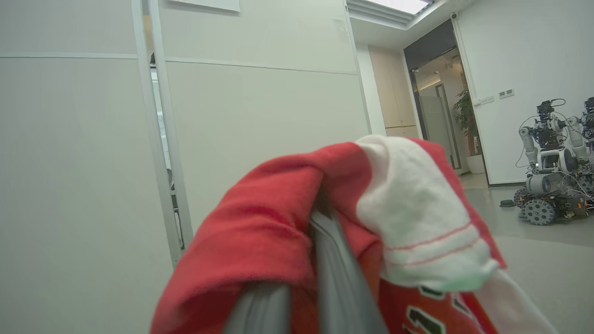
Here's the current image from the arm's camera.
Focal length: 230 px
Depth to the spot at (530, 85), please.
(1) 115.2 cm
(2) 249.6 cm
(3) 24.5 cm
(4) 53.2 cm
(2)
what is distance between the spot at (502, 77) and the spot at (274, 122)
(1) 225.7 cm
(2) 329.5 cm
(2)
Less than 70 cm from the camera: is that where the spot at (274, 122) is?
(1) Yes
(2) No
(2)
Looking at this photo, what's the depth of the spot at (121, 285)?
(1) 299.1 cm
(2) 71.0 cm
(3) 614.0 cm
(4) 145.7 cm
(2)
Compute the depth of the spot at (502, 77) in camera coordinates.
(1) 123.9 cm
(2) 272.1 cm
(2)
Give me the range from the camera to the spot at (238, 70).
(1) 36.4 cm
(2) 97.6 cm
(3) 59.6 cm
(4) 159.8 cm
(2)
